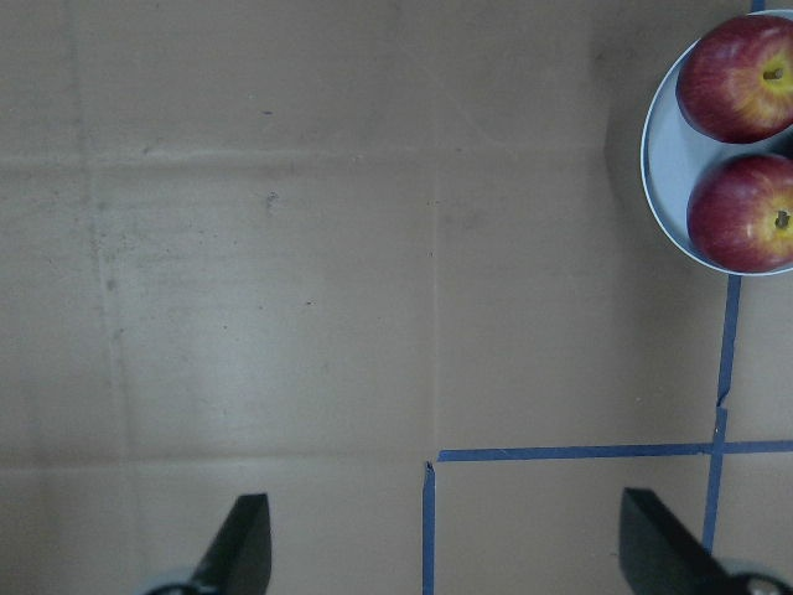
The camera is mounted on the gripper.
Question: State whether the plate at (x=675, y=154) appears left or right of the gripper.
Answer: Right.

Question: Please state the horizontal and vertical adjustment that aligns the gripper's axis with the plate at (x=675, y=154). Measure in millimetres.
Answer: Right: 188 millimetres and up: 138 millimetres.

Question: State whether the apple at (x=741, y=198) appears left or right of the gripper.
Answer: Right.

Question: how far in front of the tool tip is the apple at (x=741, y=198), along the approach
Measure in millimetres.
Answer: 218 millimetres.

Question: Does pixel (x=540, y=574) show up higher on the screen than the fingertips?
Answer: No.

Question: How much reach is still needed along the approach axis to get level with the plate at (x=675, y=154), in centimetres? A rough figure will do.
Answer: 27 centimetres.

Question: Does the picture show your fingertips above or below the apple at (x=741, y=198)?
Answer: Below.

